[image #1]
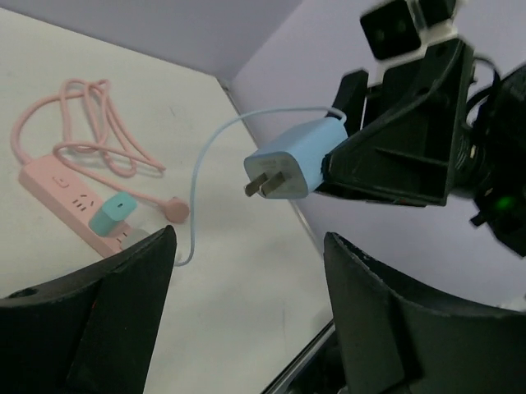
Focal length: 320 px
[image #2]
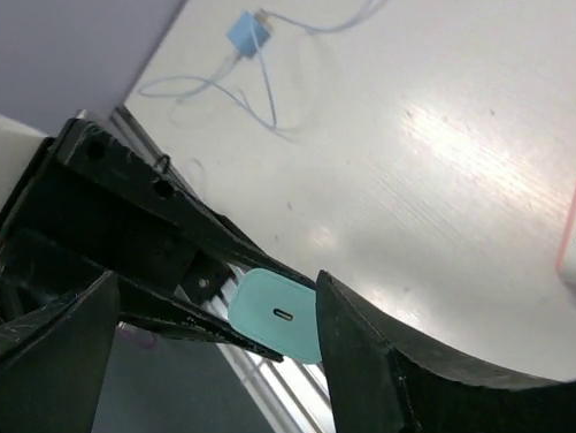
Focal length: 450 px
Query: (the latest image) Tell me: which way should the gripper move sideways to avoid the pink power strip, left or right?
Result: left
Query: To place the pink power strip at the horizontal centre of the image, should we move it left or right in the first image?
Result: right
